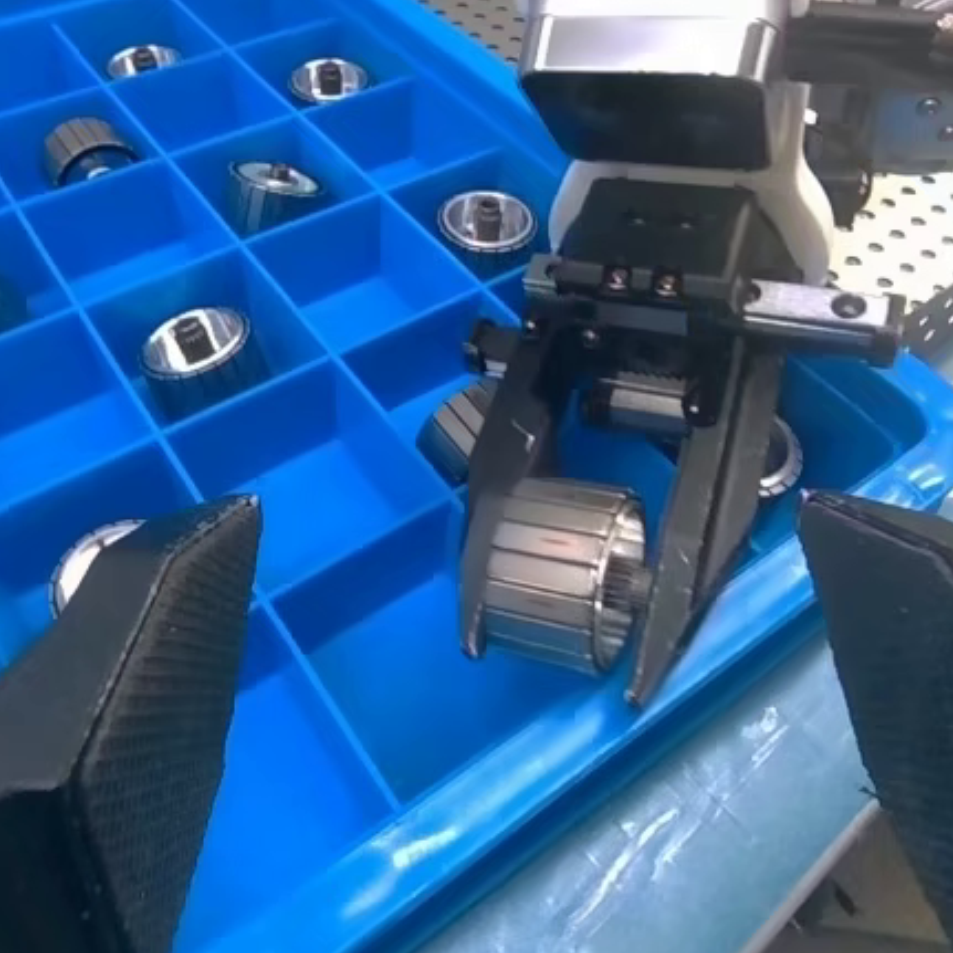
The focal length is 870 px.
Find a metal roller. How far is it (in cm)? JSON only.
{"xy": [562, 595], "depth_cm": 15.7}
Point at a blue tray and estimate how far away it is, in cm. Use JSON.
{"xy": [392, 828], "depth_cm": 15.3}
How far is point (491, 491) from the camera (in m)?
0.17
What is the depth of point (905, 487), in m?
0.20
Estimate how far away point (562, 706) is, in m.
0.17
